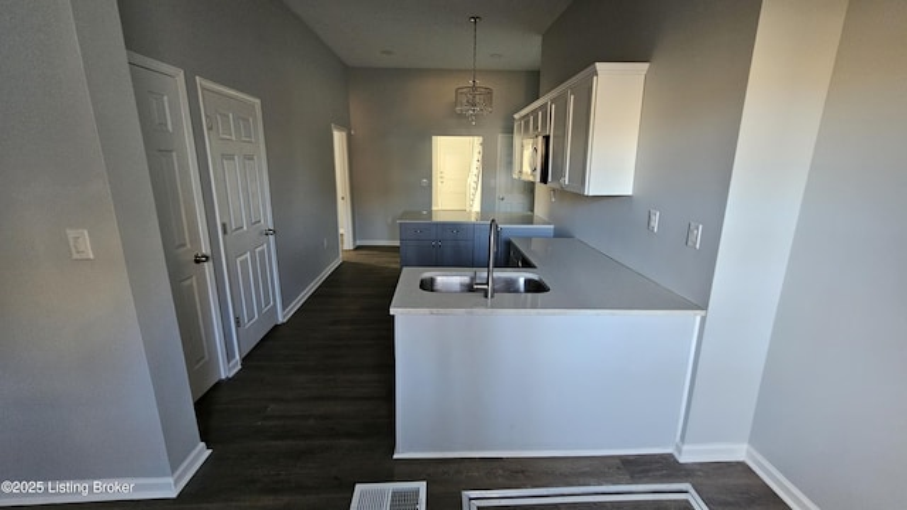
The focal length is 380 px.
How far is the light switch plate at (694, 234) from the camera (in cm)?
183.3
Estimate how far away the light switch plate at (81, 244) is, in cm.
142.8
